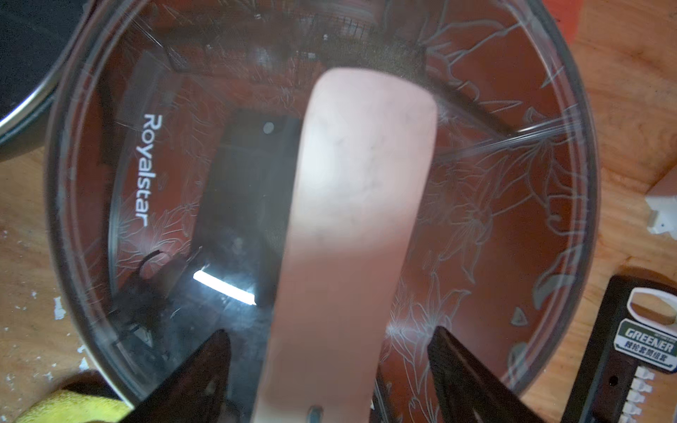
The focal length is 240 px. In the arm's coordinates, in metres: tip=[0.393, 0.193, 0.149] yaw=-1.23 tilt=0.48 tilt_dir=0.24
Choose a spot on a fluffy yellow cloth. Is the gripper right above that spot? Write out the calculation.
Fluffy yellow cloth: at (67, 407)
Going straight down, the gripper lands at: (332, 341)
Offset right in the picture ≈ -0.218 m
Offset up in the picture ≈ -0.109 m
Picture right, in the arm's axes = (cos(yaw), sin(yaw)) = (cos(-1.23), sin(-1.23)) = (0.334, -0.942)
Picture up, in the arm's axes = (-sin(yaw), cos(yaw)) = (0.942, 0.334)
Move = offset right × picture right + offset up × picture up = -0.218 × (0.334, -0.942) + (-0.109) × (0.942, 0.334) = (-0.175, 0.169) m
Goal = tip + move = (0.393, 0.193) + (-0.175, 0.169) = (0.218, 0.362) m
Length of the move = √((-0.175)² + 0.169²) = 0.243 m
Lined up (within 0.02 m)? 0.243 ≥ 0.02, so no
